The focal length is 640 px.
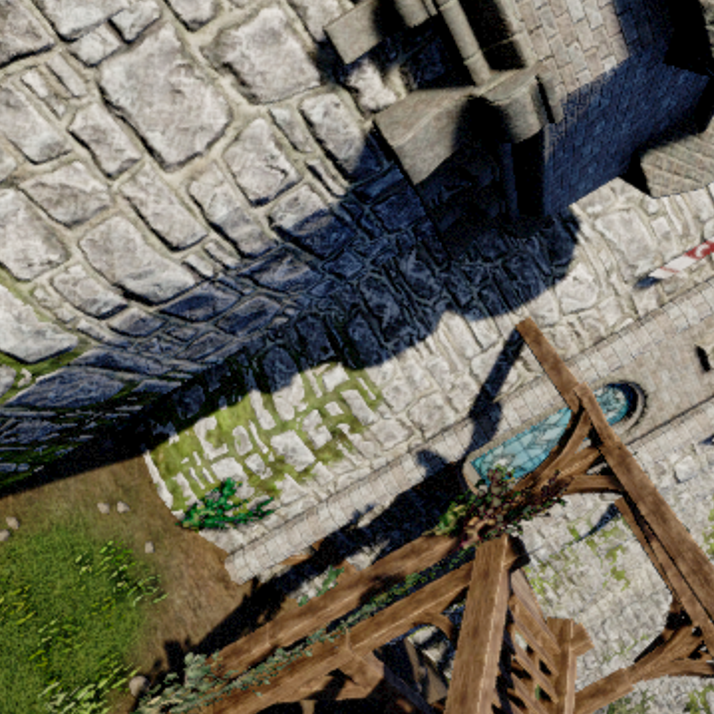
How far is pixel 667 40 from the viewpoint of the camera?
16.5 ft

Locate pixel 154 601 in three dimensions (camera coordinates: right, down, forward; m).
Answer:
(-3.24, 3.94, 11.23)

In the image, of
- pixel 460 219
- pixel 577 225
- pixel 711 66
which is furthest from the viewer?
pixel 577 225

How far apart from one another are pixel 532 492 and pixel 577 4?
6.38 meters

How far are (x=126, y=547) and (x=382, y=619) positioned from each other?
4.47 metres

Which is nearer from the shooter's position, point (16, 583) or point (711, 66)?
point (711, 66)

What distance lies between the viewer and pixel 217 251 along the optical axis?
20.1 ft

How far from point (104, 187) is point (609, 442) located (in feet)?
22.8

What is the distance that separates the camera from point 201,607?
12.4 metres

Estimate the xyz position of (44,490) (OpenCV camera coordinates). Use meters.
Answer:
(-4.71, 1.98, 10.53)

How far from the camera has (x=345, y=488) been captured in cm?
1334

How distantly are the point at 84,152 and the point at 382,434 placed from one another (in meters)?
8.46

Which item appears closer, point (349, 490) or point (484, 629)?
point (484, 629)

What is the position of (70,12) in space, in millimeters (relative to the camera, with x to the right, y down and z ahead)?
(-2135, -2606, 4828)

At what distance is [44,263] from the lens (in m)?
5.87

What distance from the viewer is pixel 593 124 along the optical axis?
596 centimetres

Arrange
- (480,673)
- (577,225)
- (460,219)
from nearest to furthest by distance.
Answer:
(460,219) → (480,673) → (577,225)

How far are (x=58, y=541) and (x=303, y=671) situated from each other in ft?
13.9

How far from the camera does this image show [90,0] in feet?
15.7

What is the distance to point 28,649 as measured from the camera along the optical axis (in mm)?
8941

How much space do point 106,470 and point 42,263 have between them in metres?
6.98

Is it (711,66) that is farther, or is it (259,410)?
(259,410)

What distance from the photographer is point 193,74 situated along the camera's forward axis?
5.14 m
